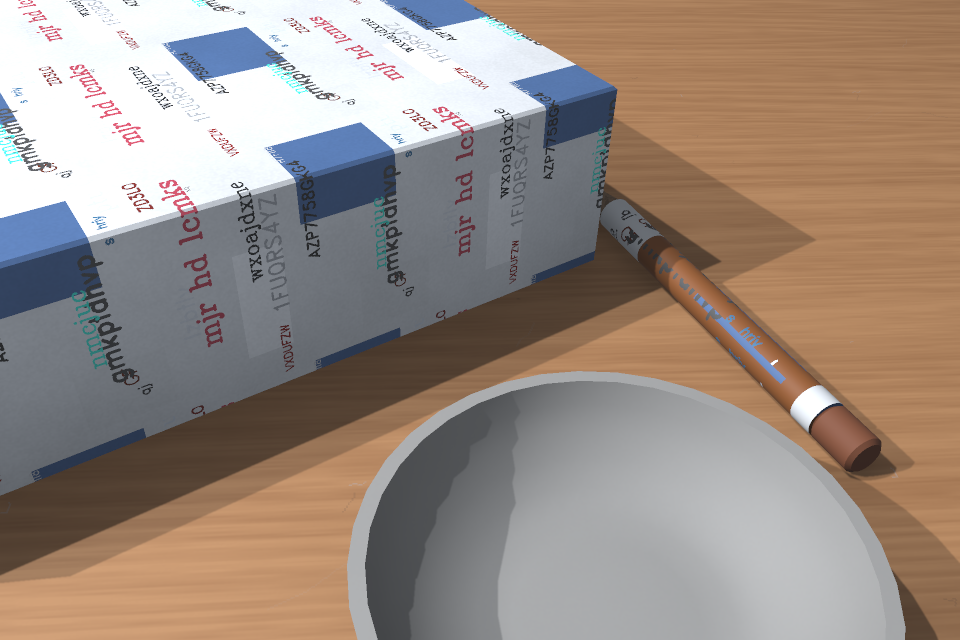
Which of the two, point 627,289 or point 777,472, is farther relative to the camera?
point 627,289

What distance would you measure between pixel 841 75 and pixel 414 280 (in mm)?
239

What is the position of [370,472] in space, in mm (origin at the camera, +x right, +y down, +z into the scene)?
(-24, 34, 198)

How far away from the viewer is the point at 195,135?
201 mm

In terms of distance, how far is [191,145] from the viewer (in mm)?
197

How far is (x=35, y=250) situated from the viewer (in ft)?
0.542

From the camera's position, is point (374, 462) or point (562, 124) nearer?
point (374, 462)

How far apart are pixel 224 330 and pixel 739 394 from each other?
0.404 ft

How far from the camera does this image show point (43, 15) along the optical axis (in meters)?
0.251

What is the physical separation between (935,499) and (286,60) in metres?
0.187

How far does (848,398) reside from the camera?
221mm

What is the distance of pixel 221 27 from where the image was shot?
24.9cm

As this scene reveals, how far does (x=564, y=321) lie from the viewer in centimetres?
24.1

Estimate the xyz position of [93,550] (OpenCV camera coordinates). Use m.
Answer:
(-0.077, 0.046, 0.180)

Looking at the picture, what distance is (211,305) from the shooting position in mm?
193

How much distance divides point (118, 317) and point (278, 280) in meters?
0.035

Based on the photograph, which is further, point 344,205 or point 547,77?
point 547,77

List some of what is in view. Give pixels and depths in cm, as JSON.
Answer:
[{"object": "pen", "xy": [744, 339], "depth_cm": 22.4}]
